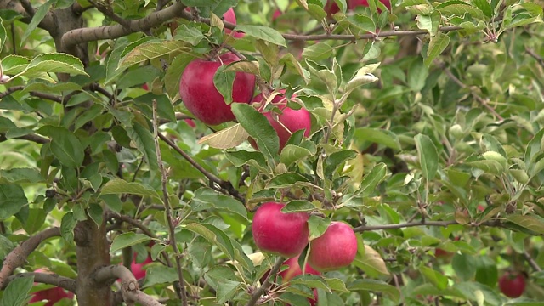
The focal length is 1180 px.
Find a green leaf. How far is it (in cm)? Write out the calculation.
Pixel: (152, 52)
Endpoints: (119, 62), (186, 43)
Span in pixels = sqrt((186 - 119)**2 + (62 - 43)**2) = 70 px
Actual span ~ 6.9 cm
Depth = focal length * actual span / span in pixels = 1180 * 6.9 / 70 = 116.3 cm
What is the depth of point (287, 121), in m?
1.19
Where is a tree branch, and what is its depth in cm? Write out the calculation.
Pixel: (204, 171)
Endpoints: (158, 134), (245, 201)
Span in pixels = sqrt((245 - 158)**2 + (201 - 134)**2) = 110 px
Actual span ~ 13.0 cm
Depth = focal length * actual span / span in pixels = 1180 * 13.0 / 110 = 139.5 cm
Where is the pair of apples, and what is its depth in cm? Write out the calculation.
Pixel: (242, 93)
Endpoints: (181, 77), (310, 128)
Span in pixels = sqrt((310 - 181)**2 + (128 - 77)**2) = 139 px
Actual span ~ 14.0 cm
Depth = focal length * actual span / span in pixels = 1180 * 14.0 / 139 = 118.8 cm
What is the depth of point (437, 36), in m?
1.27
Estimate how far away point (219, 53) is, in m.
1.20
